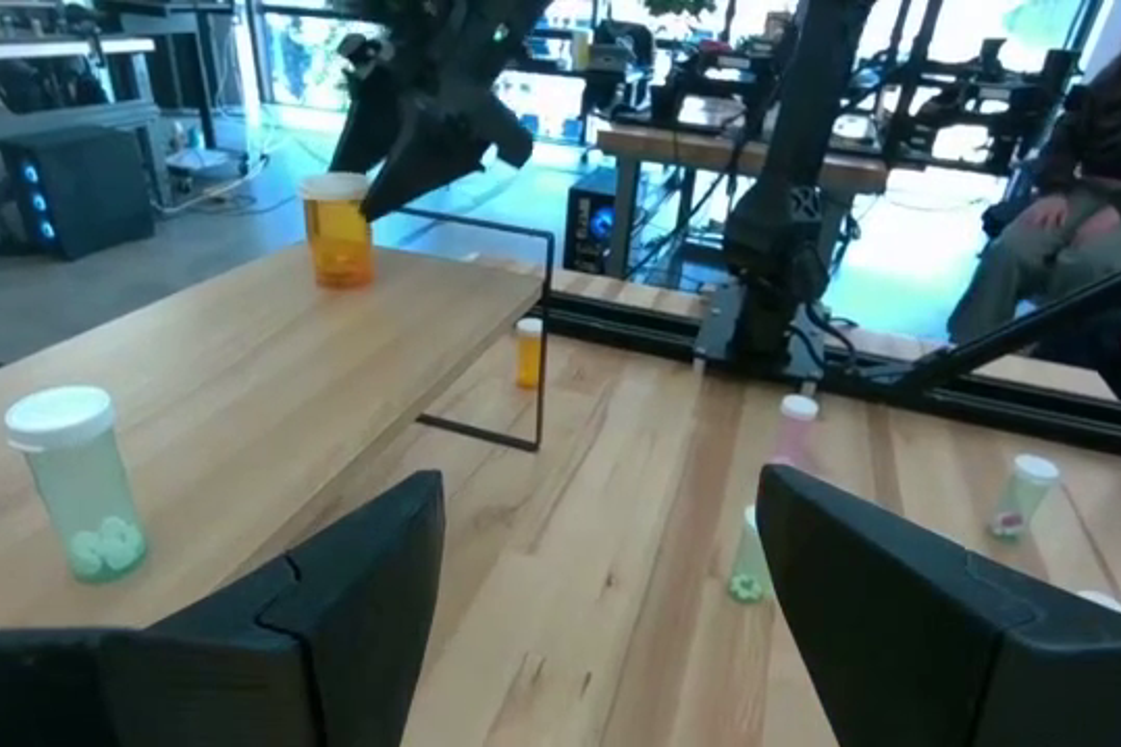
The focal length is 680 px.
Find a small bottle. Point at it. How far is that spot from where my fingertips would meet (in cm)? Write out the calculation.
Where the fingertips would meet: at (601, 498), depth ≈ 11.0 cm
Small bottle: at (63, 419), depth ≈ 20.4 cm
Ahead = object depth − fingertip depth = 20.4 − 11.0 = 9.4 cm
Right of the fingertips ≈ -15.6 cm
Down from the fingertips ≈ -0.7 cm
Distance = √(ahead² + right² + down²) = √(9.4² + (-15.6)² + (-0.7)²) = 18.2 cm
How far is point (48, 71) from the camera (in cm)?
302.6
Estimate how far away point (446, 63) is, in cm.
40.2
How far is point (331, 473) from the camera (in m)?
0.28
